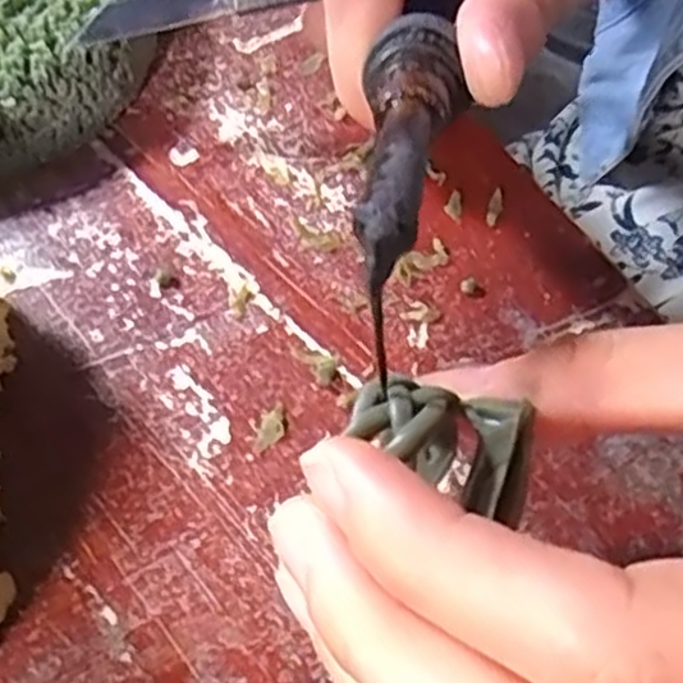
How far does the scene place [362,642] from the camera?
103 millimetres

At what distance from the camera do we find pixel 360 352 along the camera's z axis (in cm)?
17.9

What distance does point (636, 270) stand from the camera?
324 millimetres

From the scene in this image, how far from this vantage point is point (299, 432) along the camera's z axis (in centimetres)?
16.9

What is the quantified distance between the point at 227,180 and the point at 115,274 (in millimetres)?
36

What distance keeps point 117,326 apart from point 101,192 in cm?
3.8

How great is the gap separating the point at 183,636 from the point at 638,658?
0.09 m

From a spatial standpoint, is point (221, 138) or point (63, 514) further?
point (221, 138)

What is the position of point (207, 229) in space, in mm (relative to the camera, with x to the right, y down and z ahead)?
(-31, -26, 194)

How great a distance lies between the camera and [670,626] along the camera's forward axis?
88 millimetres

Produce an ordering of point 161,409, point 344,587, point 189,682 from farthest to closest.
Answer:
1. point 161,409
2. point 189,682
3. point 344,587

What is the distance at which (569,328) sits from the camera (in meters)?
0.18

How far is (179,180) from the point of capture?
0.20 metres

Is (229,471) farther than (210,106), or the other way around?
(210,106)

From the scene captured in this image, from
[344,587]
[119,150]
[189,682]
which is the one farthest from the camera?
[119,150]

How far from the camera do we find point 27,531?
15.6 cm

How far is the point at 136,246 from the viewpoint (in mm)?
191

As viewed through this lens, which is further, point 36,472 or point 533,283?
point 533,283

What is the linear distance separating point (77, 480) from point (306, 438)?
44mm

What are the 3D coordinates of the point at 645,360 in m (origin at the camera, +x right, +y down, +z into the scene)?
(0.045, 0.003, 0.124)

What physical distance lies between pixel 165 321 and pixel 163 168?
44 millimetres

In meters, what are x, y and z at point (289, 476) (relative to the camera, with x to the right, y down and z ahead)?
(-0.010, 0.026, 0.164)
